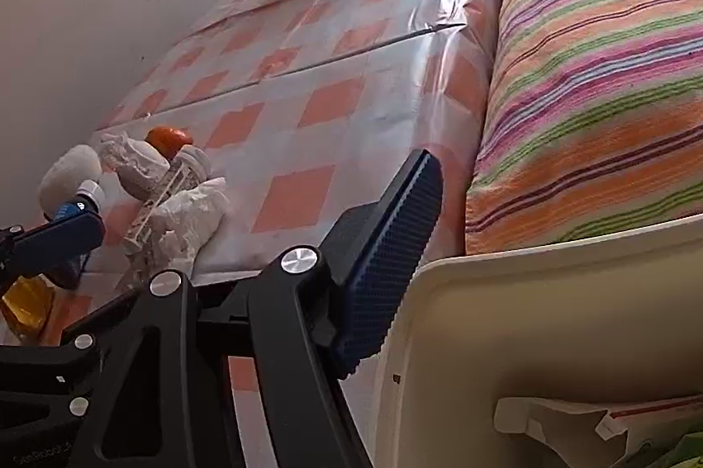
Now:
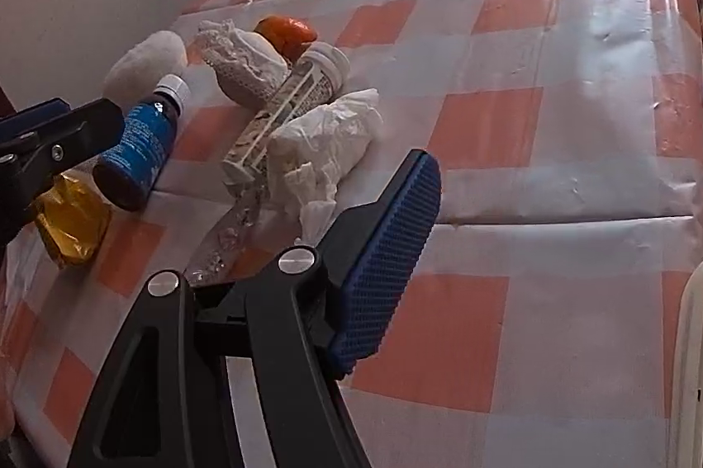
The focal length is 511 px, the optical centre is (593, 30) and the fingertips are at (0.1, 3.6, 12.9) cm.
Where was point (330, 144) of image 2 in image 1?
[187, 218]
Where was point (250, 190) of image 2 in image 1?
[140, 256]
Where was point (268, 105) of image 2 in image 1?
[152, 195]
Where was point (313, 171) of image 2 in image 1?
[176, 237]
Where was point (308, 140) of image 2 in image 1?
[171, 215]
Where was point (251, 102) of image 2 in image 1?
[142, 195]
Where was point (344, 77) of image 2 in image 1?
[208, 171]
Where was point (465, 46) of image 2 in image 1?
[291, 138]
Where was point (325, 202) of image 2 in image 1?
[185, 259]
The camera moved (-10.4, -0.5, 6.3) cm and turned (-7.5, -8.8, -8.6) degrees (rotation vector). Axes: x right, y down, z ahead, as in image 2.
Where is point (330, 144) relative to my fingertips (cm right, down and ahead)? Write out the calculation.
Match in image 1: (187, 218)
Lens distortion: too large to triangulate
Estimated depth ≈ 21.1 cm
Right of the camera ≈ -12.3 cm
Down from the camera ≈ 5.4 cm
Offset = (right, down, depth) - fingertips = (-12.3, 5.4, 21.1) - (0.1, 3.6, 12.9) = (-12.4, 1.8, 8.2) cm
Between the fingers? no
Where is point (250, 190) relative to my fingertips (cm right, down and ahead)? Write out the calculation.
Match in image 1: (140, 256)
Lens distortion: too large to triangulate
Estimated depth ≈ 20.4 cm
Right of the camera ≈ -17.2 cm
Down from the camera ≈ 8.0 cm
Offset = (right, down, depth) - fingertips = (-17.2, 8.0, 20.4) - (0.1, 3.6, 12.9) = (-17.3, 4.4, 7.5) cm
Between the fingers? no
